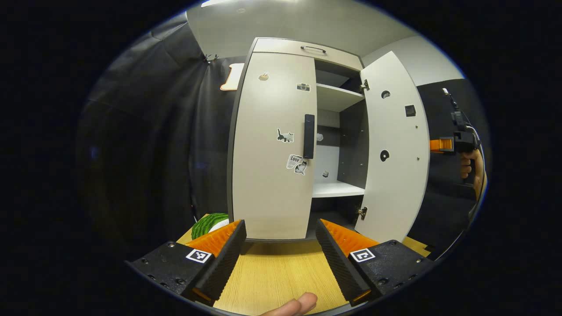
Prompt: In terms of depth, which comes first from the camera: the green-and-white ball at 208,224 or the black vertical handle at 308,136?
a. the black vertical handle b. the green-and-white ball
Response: a.

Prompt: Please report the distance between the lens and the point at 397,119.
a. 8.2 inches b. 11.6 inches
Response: b.

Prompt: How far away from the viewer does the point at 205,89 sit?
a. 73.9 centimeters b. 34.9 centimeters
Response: a.

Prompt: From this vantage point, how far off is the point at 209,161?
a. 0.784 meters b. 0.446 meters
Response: a.

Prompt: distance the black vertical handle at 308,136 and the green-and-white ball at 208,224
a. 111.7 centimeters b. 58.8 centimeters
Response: b.

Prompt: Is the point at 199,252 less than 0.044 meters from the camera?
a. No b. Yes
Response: a.

